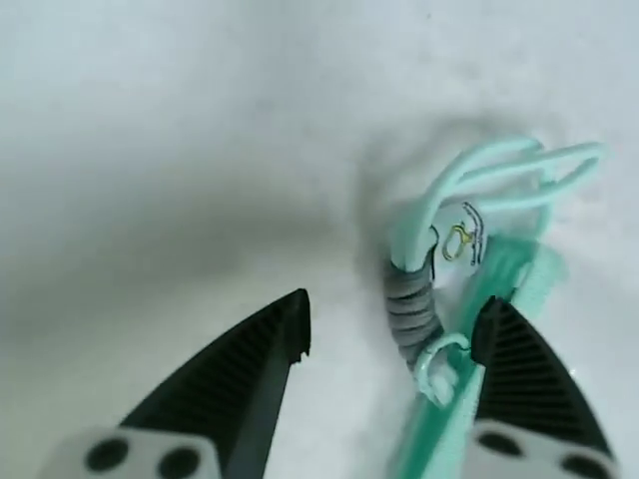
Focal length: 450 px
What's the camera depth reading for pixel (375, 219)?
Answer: About 0.155 m
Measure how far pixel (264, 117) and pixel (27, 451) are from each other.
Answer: About 0.114 m
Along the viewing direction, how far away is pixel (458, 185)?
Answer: About 0.165 m
